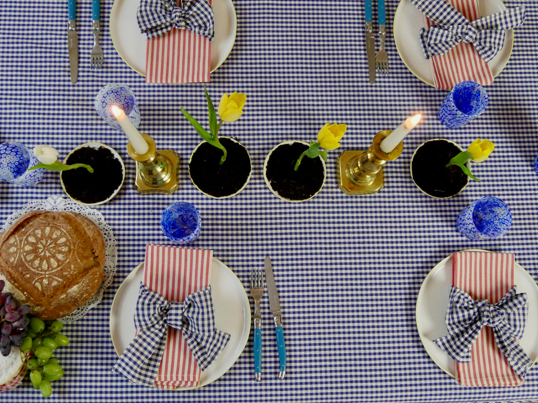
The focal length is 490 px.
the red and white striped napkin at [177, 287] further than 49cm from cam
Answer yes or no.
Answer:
yes
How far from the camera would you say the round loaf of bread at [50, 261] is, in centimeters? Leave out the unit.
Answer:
85.0
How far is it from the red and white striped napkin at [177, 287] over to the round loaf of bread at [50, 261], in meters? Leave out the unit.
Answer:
0.234
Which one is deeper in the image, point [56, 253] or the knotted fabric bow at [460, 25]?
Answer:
knotted fabric bow at [460, 25]
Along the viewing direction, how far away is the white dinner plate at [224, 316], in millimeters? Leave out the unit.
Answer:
960
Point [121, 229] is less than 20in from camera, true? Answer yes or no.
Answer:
no
